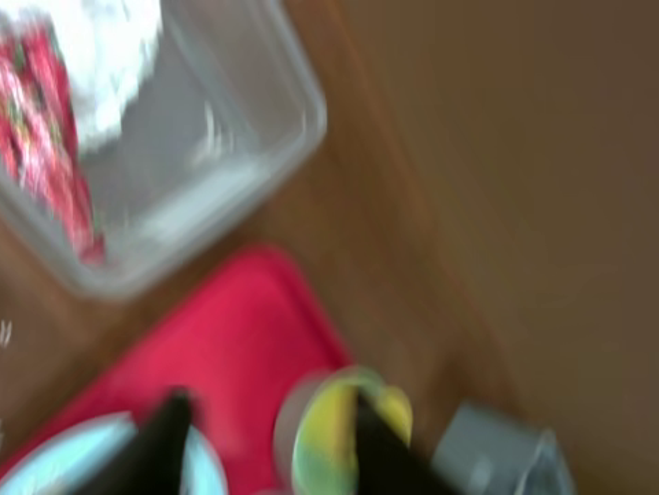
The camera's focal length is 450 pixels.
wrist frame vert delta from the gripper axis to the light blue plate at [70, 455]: 17.6 cm down
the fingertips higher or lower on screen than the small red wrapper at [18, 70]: lower
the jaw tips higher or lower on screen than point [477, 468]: higher
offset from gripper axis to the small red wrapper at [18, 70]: 14.6 cm left, 5.2 cm up
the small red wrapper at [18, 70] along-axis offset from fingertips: 20.4 cm
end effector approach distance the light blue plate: 12.9 cm
